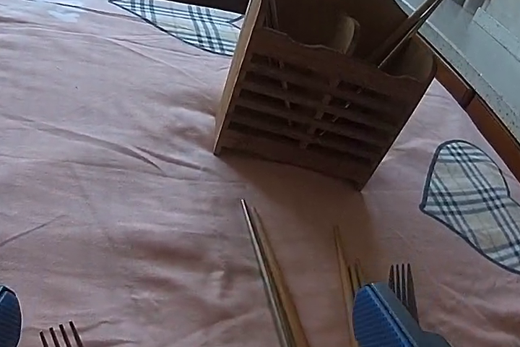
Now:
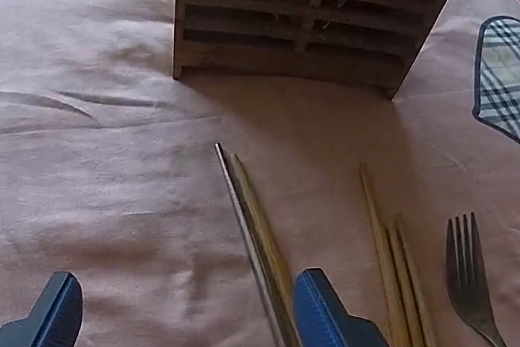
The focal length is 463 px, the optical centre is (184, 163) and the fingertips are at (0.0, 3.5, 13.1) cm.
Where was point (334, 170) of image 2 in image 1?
[317, 228]
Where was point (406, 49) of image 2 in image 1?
[374, 155]
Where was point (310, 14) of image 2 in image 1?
[313, 124]
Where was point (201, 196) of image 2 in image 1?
[230, 229]
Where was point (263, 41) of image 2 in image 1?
[280, 138]
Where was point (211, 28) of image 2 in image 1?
[249, 124]
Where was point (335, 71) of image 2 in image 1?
[324, 166]
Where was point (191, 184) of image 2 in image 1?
[224, 221]
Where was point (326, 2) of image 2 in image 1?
[325, 117]
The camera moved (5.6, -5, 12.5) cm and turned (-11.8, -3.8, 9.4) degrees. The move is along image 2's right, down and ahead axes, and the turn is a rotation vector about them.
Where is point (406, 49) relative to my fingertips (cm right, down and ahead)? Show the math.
Same point in image 1: (374, 155)
Lens distortion: too large to triangulate
Depth by eye ≈ 28.0 cm
Right of the camera ≈ 15.0 cm
Down from the camera ≈ -7.7 cm
From the fingertips = (right, down, depth) − fingertips = (15.0, -7.7, 28.0) − (0.0, 3.5, 13.1) = (15.0, -11.2, 14.9) cm
Would closing now pinch that exact spot? no
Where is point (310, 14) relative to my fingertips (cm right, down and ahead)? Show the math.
Same point in image 1: (313, 124)
Lens distortion: too large to triangulate
Depth by eye ≈ 26.7 cm
Right of the camera ≈ 7.8 cm
Down from the camera ≈ -9.1 cm
From the fingertips = (right, down, depth) − fingertips = (7.8, -9.1, 26.7) − (0.0, 3.5, 13.1) = (7.8, -12.6, 13.6) cm
Would closing now pinch that exact spot? no
